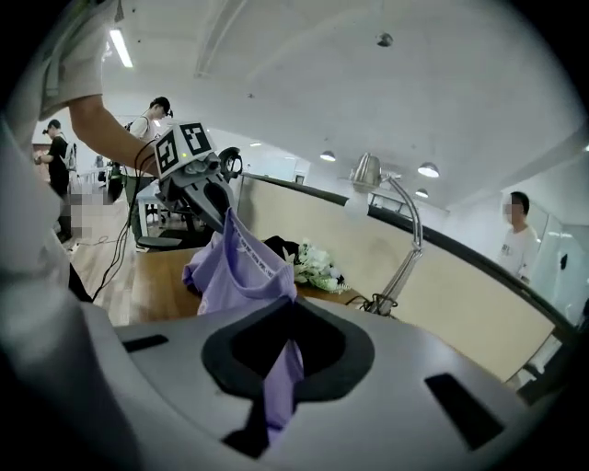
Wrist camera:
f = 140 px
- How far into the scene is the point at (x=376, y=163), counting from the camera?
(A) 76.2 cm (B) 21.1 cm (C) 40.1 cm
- (B) 21.1 cm
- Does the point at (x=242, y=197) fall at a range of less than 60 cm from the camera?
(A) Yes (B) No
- (B) No
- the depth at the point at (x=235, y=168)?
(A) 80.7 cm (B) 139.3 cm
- (A) 80.7 cm
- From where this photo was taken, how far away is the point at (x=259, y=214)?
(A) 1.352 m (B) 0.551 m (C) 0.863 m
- (C) 0.863 m
